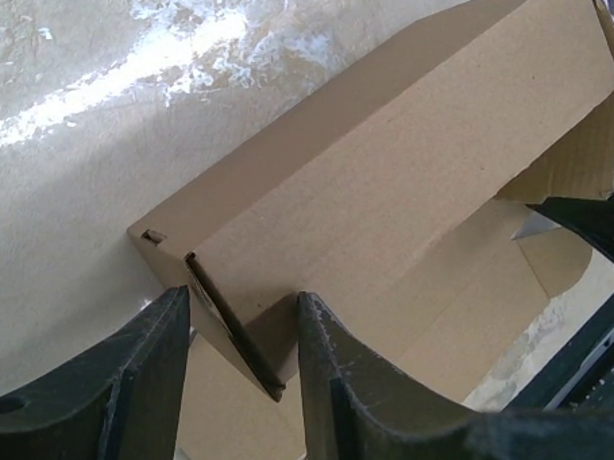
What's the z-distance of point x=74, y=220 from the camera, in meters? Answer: 0.201 meters
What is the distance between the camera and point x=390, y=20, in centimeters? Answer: 27.0 centimeters
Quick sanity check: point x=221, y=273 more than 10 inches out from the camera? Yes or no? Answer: no
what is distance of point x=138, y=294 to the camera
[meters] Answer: 0.215 meters
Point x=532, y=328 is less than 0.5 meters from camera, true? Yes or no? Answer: yes
